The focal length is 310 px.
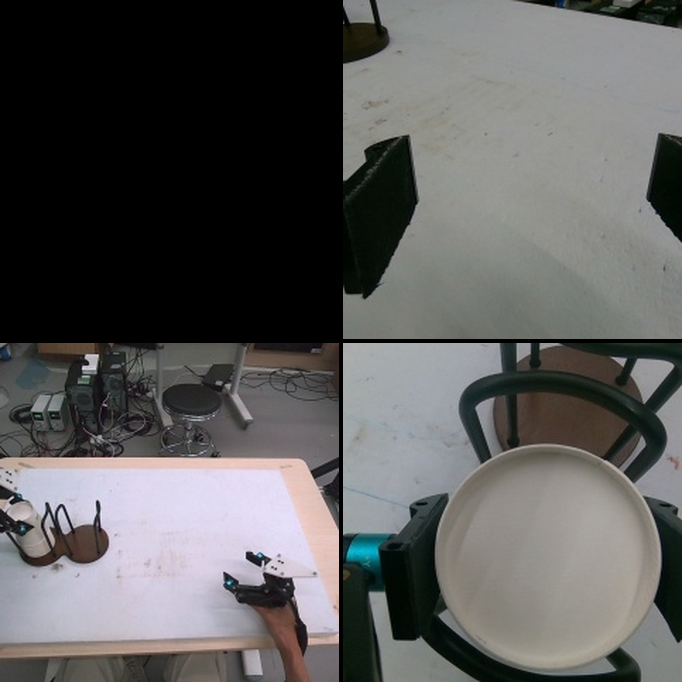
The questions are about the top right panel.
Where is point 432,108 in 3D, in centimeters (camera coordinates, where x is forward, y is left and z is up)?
(23.9, 6.3, 4.8)

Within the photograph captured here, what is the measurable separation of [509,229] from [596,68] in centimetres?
20.0

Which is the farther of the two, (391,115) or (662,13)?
(662,13)

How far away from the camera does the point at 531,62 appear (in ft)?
0.98

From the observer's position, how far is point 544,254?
0.456 ft

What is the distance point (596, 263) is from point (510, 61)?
0.752 feet

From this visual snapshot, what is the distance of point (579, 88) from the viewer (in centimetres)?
25.8

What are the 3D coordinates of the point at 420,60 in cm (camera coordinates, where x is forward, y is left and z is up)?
(31.4, 9.5, 11.3)

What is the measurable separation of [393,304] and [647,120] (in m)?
0.20

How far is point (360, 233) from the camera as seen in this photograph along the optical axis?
0.07m

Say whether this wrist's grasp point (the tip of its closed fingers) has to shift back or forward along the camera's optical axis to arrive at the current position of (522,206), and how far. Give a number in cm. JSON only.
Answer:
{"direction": "forward", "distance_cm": 4.9}

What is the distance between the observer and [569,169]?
0.18 metres

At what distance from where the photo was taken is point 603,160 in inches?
7.38

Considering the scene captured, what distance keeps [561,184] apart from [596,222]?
0.100 feet

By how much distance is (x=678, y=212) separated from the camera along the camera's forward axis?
96 millimetres

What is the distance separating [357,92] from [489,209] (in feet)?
0.60

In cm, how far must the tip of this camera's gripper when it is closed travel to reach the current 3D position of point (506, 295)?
4.6

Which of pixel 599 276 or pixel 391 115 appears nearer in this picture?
pixel 599 276

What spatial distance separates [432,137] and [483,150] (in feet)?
0.13

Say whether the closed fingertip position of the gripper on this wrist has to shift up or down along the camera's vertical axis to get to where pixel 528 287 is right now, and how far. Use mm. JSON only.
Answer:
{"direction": "down", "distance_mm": 41}

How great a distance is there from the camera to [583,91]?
25.4cm

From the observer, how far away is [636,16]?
143.7 centimetres

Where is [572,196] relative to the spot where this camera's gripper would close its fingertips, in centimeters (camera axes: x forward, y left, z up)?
(5.3, -2.5, -0.6)

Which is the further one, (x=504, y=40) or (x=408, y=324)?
(x=504, y=40)

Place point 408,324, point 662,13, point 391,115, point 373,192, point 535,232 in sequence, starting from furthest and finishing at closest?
point 662,13
point 391,115
point 535,232
point 408,324
point 373,192

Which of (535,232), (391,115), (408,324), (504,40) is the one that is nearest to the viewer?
(408,324)

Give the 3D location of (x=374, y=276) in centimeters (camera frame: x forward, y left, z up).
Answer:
(7.5, 3.4, -2.7)
